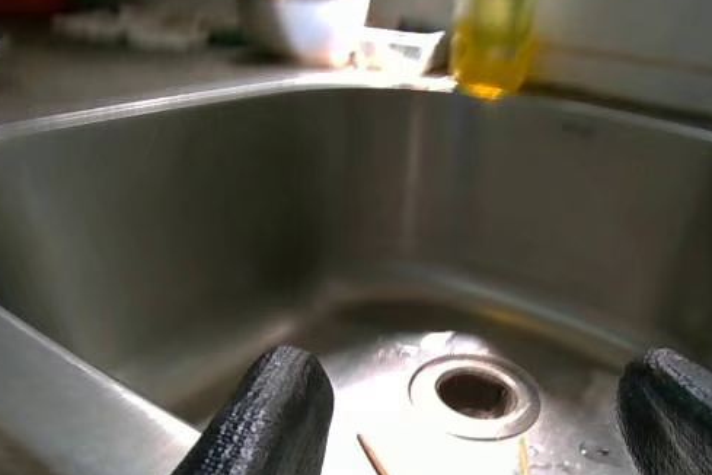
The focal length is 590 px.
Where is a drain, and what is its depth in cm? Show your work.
Location: (475, 394)
Endpoints: (409, 397), (538, 397)
Apparent size = 538 - 409 = 129 px
Actual size: about 10.3 cm
Distance = focal length * actual size / apparent size = 590 * 10.3 / 129 = 47.1 cm
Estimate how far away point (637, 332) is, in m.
0.493
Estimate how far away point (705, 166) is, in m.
0.426
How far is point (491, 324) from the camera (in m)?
0.546
